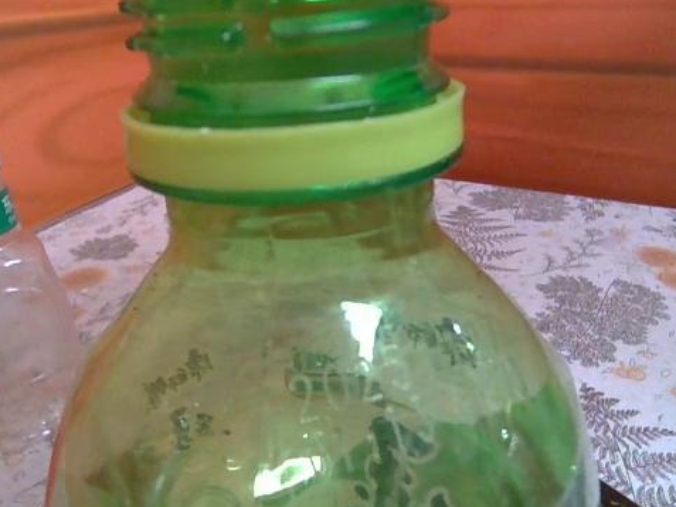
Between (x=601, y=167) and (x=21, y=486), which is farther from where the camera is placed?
(x=601, y=167)

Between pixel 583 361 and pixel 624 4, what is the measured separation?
0.393m

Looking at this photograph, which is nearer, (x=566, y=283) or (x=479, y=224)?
(x=566, y=283)

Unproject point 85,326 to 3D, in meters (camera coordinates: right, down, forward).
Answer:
(-0.182, 0.053, 0.391)

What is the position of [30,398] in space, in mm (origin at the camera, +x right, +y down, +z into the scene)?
(-162, 76, 281)

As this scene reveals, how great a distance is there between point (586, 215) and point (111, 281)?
1.463ft

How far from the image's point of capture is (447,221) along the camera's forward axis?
1.783ft

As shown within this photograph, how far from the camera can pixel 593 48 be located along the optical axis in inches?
22.72

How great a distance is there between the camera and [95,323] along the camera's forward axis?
15.54 inches

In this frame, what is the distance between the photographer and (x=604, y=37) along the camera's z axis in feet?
1.868

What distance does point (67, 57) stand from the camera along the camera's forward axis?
60.4 centimetres

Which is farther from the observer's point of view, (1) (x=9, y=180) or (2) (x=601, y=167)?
(2) (x=601, y=167)

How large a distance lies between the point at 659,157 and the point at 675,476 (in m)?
0.427

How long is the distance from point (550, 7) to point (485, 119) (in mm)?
128

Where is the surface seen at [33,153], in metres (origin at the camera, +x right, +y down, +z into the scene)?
(-0.325, -0.107, 0.586)

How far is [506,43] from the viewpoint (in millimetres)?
609

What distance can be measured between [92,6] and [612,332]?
0.615 m

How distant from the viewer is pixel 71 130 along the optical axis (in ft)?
2.050

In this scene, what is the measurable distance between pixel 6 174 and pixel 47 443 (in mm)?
378

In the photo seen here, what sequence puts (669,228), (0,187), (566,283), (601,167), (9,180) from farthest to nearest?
(601,167) → (9,180) → (669,228) → (566,283) → (0,187)

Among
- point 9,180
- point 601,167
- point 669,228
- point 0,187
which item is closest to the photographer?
point 0,187

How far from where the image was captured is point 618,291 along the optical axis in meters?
0.420

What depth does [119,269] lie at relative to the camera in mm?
470
